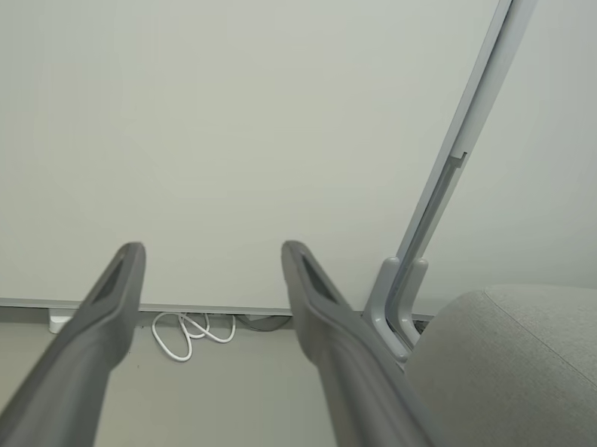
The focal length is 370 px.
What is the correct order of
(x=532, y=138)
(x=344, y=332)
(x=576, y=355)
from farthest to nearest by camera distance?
1. (x=532, y=138)
2. (x=576, y=355)
3. (x=344, y=332)

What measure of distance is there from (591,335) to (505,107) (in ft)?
1.553

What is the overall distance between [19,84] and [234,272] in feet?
1.731

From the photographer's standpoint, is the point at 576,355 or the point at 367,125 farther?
the point at 367,125

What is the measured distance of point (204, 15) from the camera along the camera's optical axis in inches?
22.04

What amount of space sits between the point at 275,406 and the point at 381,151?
0.547m

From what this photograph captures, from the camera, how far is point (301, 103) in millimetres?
677

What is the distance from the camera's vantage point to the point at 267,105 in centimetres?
65.7

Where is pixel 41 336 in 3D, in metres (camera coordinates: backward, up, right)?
(-0.670, -0.239, -0.531)

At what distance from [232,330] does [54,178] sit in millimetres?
522

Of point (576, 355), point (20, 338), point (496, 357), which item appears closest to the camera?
point (576, 355)

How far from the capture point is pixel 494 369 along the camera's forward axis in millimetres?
563

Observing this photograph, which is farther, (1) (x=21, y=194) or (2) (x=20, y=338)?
(2) (x=20, y=338)

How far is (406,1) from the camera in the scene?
2.174 ft

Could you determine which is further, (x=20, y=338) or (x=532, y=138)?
(x=532, y=138)

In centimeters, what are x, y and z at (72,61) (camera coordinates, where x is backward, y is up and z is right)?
(-51.7, 25.8, -35.1)

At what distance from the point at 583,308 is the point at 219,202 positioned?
59.9cm

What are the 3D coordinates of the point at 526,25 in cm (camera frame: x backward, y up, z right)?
(-75.2, 36.7, 41.7)

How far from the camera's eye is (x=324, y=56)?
0.655 metres

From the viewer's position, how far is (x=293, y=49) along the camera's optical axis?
2.068 ft

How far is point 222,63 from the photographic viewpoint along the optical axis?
60.0 cm

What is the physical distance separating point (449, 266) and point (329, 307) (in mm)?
982

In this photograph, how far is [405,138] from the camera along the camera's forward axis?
782 millimetres
